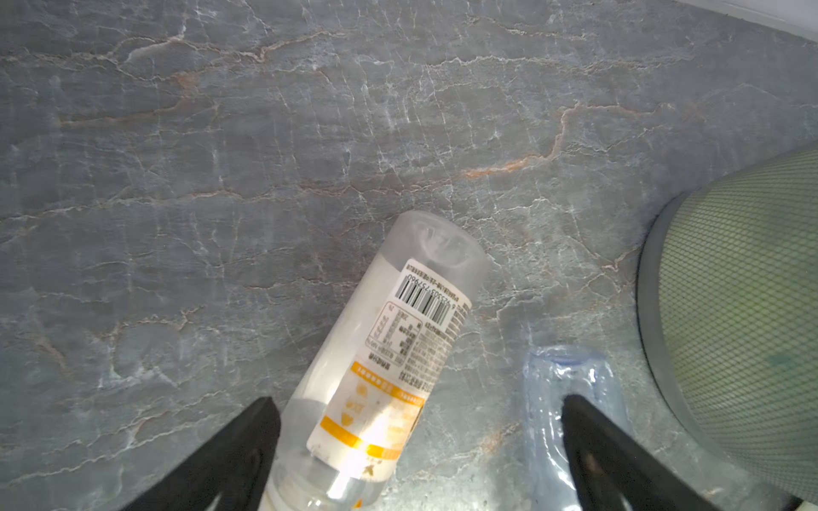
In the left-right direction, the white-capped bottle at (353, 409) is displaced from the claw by 0.024 meters left.
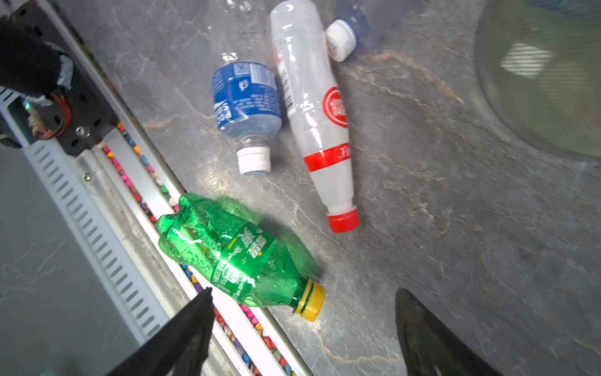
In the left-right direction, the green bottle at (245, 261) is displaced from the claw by 0.047 meters left.
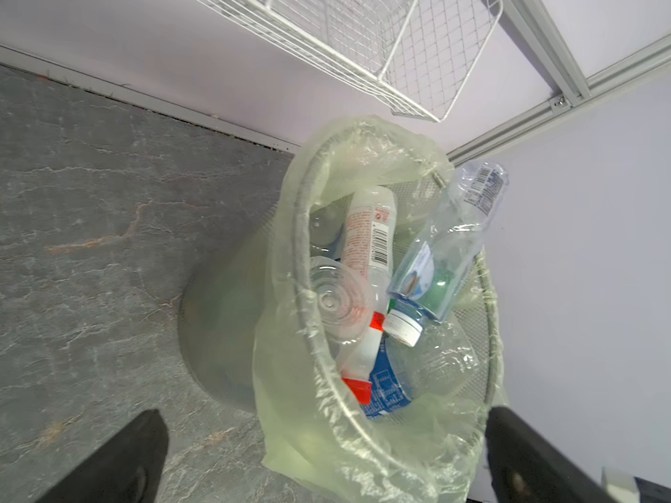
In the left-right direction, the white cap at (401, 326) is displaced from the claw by 0.076 meters right.
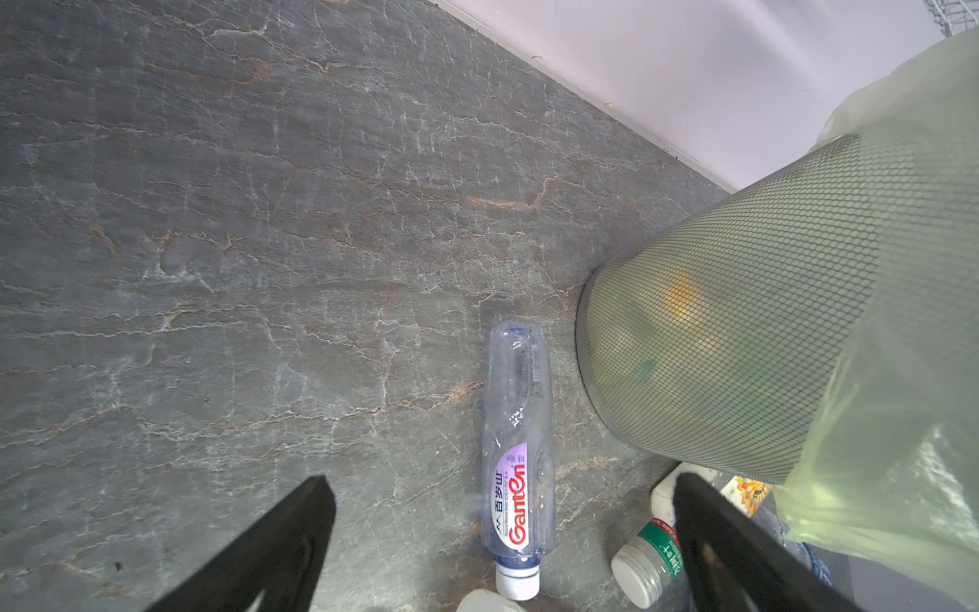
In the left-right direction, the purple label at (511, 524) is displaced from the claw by 0.013 meters right.
